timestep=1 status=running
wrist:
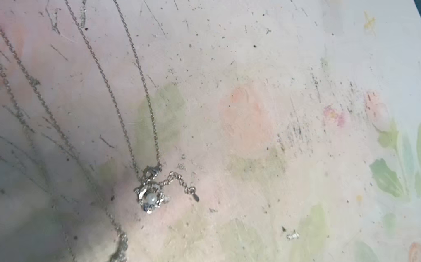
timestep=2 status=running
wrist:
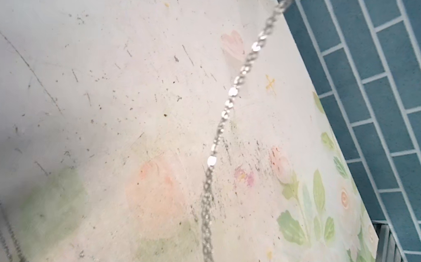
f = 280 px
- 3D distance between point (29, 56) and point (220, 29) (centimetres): 17.1
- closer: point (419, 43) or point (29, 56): point (29, 56)
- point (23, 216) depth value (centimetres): 13.6
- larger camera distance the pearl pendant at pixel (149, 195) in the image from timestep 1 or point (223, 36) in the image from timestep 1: point (223, 36) in the image from timestep 1
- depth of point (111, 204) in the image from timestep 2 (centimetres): 16.6
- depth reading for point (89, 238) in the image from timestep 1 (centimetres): 14.1
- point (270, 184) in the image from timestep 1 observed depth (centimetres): 19.5
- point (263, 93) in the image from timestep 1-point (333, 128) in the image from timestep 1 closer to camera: point (263, 93) in the image from timestep 1
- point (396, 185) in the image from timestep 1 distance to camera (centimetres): 26.5
